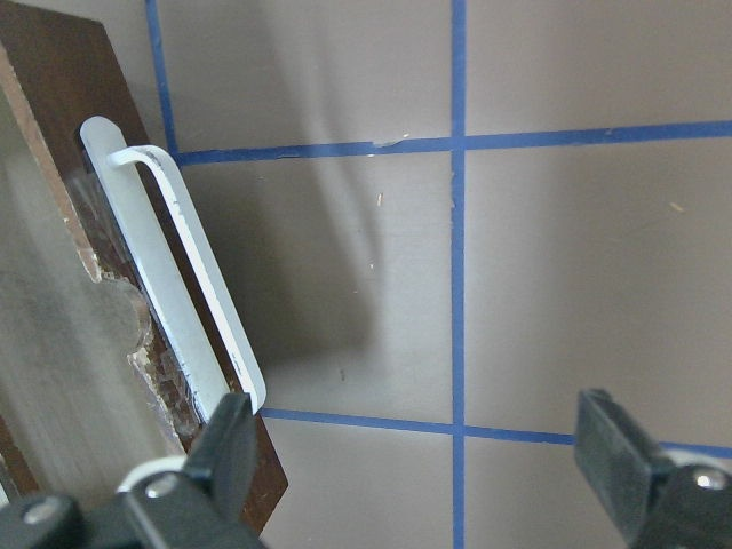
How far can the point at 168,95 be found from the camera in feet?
1.41

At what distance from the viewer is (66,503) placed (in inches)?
3.77

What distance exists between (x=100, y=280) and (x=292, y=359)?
227 millimetres

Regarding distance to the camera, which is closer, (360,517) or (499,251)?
(499,251)

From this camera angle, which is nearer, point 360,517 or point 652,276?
point 652,276

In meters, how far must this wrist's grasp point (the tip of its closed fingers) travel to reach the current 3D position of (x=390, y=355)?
0.29

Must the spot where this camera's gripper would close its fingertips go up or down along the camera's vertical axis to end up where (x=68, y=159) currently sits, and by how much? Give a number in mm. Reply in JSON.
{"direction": "up", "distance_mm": 95}

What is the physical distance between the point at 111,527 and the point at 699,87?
37.6cm

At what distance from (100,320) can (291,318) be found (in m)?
0.15

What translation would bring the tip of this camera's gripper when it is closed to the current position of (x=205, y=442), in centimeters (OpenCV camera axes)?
(-4.9, -0.1, -4.1)

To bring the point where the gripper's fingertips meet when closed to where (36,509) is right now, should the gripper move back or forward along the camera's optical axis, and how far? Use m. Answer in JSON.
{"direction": "back", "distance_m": 0.068}

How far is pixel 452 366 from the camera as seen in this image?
0.43 metres

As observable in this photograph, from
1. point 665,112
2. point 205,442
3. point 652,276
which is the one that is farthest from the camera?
point 652,276

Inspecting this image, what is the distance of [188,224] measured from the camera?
0.28 m

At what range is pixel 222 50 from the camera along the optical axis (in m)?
0.41

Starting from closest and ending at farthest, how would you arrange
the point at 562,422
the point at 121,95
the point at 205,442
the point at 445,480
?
the point at 205,442 → the point at 121,95 → the point at 562,422 → the point at 445,480

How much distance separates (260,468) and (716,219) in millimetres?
344

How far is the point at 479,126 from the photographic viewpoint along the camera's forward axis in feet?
1.22

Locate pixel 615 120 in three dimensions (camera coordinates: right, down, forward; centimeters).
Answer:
(15.7, -9.9, 34.8)

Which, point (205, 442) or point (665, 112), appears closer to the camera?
point (205, 442)

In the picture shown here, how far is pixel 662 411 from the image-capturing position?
15.73 inches

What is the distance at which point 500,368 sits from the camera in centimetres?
42.4

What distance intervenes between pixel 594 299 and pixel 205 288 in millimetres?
269

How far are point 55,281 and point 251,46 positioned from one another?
218 mm

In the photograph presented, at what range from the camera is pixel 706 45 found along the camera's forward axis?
32.2 cm

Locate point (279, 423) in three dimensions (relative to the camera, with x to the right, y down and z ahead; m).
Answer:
(-0.089, 0.141, 0.500)

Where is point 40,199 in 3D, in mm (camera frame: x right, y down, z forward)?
(-204, -44, 325)
